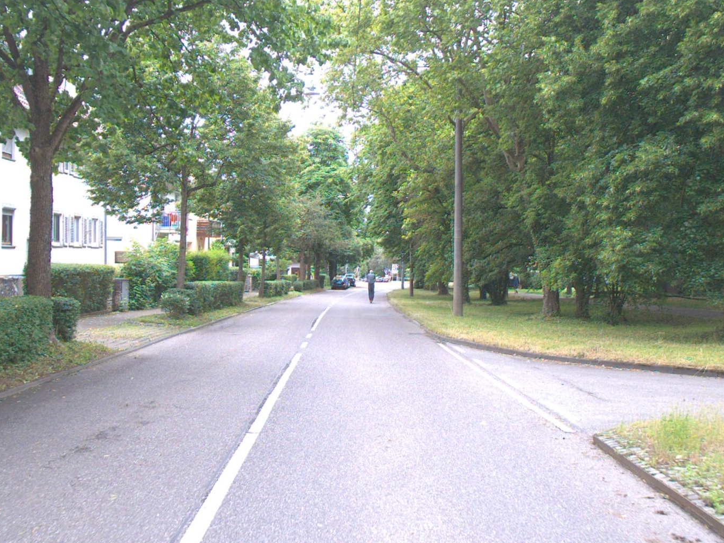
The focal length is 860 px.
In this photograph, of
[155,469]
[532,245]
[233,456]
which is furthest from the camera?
[532,245]

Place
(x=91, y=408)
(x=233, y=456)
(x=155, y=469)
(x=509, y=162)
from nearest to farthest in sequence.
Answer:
1. (x=155, y=469)
2. (x=233, y=456)
3. (x=91, y=408)
4. (x=509, y=162)

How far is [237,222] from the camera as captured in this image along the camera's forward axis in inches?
1558

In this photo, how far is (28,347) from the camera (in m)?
12.8

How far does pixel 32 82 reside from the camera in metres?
14.5

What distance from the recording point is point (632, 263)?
18.4 metres

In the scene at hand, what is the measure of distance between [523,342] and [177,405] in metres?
10.2

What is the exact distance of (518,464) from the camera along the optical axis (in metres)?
7.11

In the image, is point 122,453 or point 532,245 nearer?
point 122,453

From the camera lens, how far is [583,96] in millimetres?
22016

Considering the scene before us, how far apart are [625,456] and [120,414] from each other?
539 centimetres

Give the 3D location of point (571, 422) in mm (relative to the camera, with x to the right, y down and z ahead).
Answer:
(2262, 1551, 9279)

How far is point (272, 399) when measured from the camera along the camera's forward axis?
10.7 m

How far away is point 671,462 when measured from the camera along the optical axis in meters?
6.64

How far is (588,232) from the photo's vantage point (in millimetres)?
22284

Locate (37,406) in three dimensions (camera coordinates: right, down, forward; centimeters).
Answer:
(-384, 152, 1018)

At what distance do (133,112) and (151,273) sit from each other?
20.1 meters

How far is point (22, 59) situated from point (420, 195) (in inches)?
1335

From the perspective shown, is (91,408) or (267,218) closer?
(91,408)

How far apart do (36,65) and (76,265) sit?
1729cm

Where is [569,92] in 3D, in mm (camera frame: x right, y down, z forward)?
(4790, -3941, 19884)

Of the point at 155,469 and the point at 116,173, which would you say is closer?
the point at 155,469

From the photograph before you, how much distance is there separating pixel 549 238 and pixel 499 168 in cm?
362
